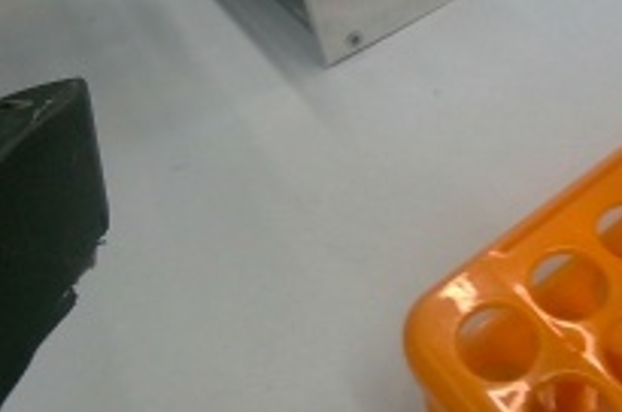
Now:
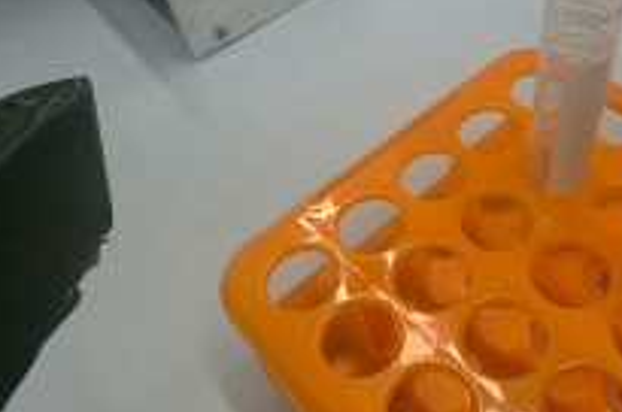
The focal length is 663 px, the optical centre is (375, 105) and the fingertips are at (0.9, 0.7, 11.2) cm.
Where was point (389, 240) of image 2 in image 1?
[582, 296]
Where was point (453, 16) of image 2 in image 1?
[603, 33]
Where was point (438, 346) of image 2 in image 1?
out of view
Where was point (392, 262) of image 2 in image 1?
[599, 330]
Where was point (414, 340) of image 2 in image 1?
out of view
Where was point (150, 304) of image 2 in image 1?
[295, 330]
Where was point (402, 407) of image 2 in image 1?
out of view
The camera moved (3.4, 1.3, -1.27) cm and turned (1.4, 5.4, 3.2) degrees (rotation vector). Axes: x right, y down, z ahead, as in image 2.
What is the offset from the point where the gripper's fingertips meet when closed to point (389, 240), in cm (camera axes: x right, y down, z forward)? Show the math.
Same point in image 1: (582, 296)
Lens distortion: small
With the camera's turn undone = (582, 296) rotated by (-1.4, -5.4, -3.2) degrees = (527, 299)
Disparity in x = 527 − 389 = 138 px
Pixels from centre = 527 − 375 = 152 px
Depth = (focal length × move right − pixels from centre × move ahead) / disparity = (663 × 3.4 − 152 × (-1.27)) / 138 = (2254.2 − (-193.04)) / 138 = 2447.24 / 138 = 17.7 cm
Right of the camera = (x − centre x) × depth / focal length = (389 − 375) × 17.7 / 663 = 0.4 cm
Down from the camera = (y − centre y) × depth / focal length = (240 − 105) × 17.7 / 663 = 3.6 cm
From the fingertips = (right, down, depth) − fingertips = (0.4, 3.6, 17.7) − (0.9, 0.7, 11.2) = (-0.5, 2.9, 6.5) cm
Between the fingers? no
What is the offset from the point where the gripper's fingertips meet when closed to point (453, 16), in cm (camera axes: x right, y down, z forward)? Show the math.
Same point in image 1: (603, 33)
Lens distortion: small
With the camera's turn undone = (603, 33) rotated by (-1.4, -5.4, -3.2) degrees = (531, 41)
Disparity in x = 531 − 453 = 78 px
Pixels from centre = 531 − 375 = 156 px
Depth = (focal length × move right − pixels from centre × move ahead) / disparity = (663 × 3.4 − 156 × (-1.27)) / 78 = (2254.2 − (-198.12)) / 78 = 2452.32 / 78 = 31.4 cm
Right of the camera = (x − centre x) × depth / focal length = (453 − 375) × 31.4 / 663 = 3.7 cm
Down from the camera = (y − centre y) × depth / focal length = (16 − 105) × 31.4 / 663 = -4.2 cm
From the fingertips = (right, down, depth) − fingertips = (3.7, -4.2, 31.4) − (0.9, 0.7, 11.2) = (2.8, -4.9, 20.2) cm
Between the fingers? no
